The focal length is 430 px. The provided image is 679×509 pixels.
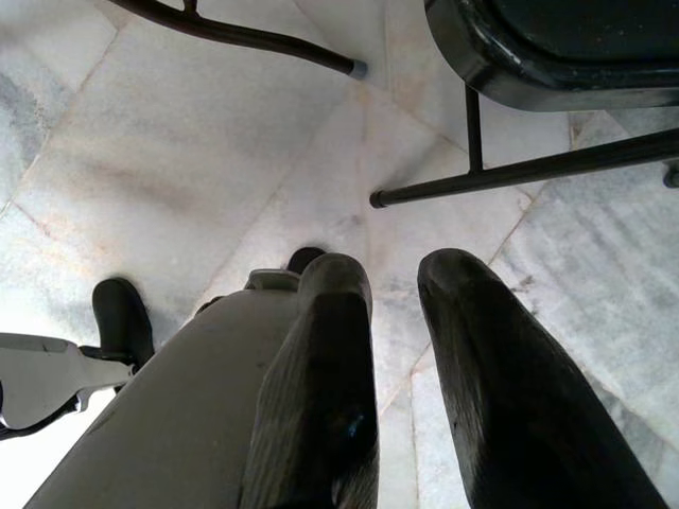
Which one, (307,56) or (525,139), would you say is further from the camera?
(525,139)

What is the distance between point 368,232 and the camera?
648 mm

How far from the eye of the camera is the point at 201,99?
614mm

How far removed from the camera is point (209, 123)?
2.024 ft

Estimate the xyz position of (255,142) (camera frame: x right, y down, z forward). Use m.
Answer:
(-0.122, -0.159, 0.619)

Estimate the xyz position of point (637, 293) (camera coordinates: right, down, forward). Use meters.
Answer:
(0.469, 0.064, 0.676)

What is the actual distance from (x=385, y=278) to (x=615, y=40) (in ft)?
1.53

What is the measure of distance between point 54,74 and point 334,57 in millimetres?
403

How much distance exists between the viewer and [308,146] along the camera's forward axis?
62.1 centimetres

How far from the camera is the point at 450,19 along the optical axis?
0.21 meters

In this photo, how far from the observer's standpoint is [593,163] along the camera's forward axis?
13.48 inches

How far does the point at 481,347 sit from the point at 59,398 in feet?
1.57

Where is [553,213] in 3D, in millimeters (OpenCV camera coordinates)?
(331, -61, 664)

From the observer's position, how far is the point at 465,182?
0.46m

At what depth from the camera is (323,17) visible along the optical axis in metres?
0.61

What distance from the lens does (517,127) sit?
2.148ft

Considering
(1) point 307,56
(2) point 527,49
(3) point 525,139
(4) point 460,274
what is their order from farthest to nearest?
(3) point 525,139 → (1) point 307,56 → (2) point 527,49 → (4) point 460,274

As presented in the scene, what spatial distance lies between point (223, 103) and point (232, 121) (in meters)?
0.03

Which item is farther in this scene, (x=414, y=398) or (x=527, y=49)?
(x=414, y=398)

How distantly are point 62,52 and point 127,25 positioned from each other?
4.04 inches

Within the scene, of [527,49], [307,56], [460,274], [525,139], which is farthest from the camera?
[525,139]

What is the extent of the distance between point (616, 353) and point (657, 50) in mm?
602
